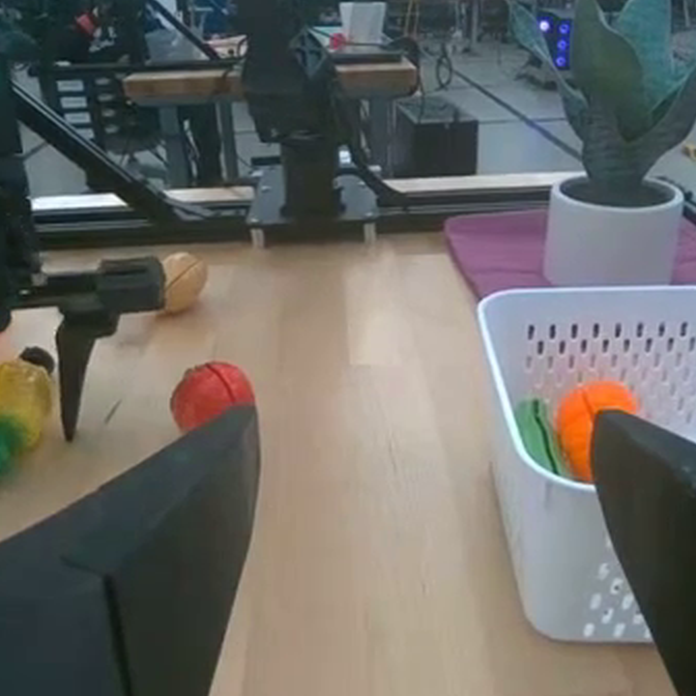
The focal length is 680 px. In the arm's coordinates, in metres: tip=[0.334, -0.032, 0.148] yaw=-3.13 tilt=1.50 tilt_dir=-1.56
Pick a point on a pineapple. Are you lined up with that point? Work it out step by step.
Pineapple: at (1, 411)
Going straight down, the gripper lands: below the image
Offset right in the image ≈ -0.209 m
Offset up in the image ≈ 0.213 m
Image right, in the arm's axes = (cos(yaw), sin(yaw)) = (cos(-3.13), sin(-3.13)) = (-1.000, -0.012)
Image up, in the arm's axes = (-sin(yaw), cos(yaw)) = (0.012, -1.000)
Move = offset right · image right + offset up · image up = -0.209 · (-1.000, -0.012) + 0.213 · (0.012, -1.000) = (0.212, -0.210) m
New position = tip + move = (0.334, -0.032) + (0.212, -0.210) = (0.546, -0.242) m
Distance to move = √(0.212² + (-0.210)²) = 0.298 m
Lined up (within 0.02 m)? 0.298 ≥ 0.02, so no
